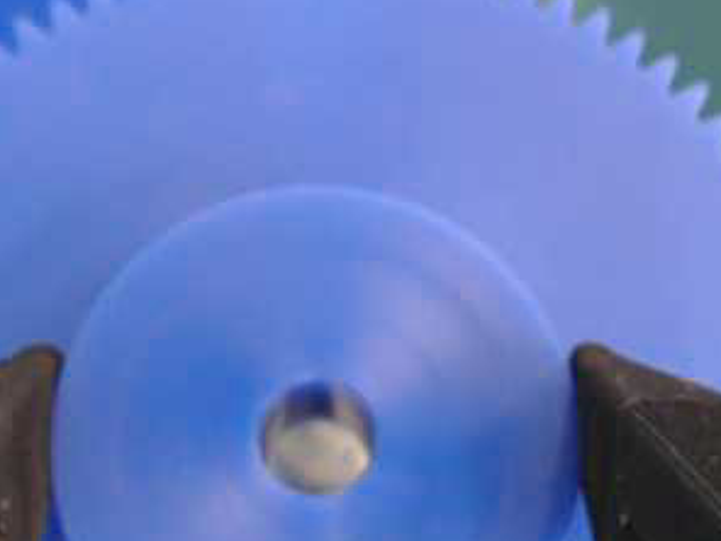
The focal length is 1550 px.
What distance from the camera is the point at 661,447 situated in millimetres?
130

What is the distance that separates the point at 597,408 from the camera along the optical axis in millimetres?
151

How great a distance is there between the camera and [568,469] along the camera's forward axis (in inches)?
6.15

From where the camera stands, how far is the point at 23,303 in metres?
0.165

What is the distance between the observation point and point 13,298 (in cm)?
16.5

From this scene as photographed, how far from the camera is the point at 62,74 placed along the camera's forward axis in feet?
0.552

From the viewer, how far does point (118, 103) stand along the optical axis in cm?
16.8

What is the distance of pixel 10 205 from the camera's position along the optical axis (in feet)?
0.546
